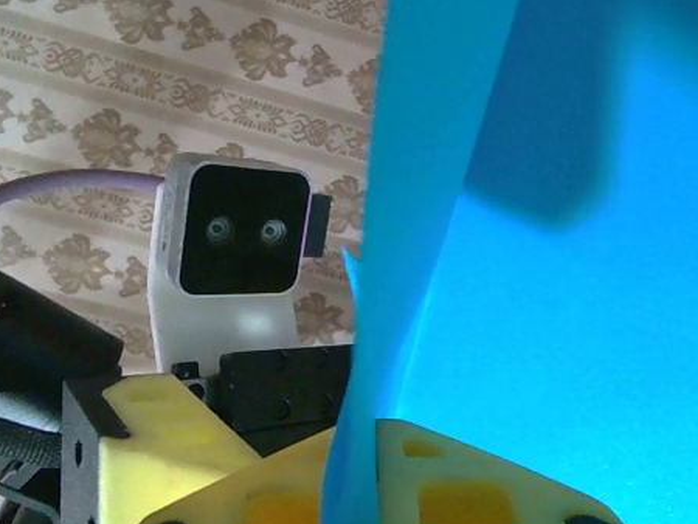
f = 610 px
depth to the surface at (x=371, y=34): 67 centimetres
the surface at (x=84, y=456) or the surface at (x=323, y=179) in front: the surface at (x=84, y=456)
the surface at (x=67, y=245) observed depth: 65 centimetres
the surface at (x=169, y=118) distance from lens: 66 centimetres
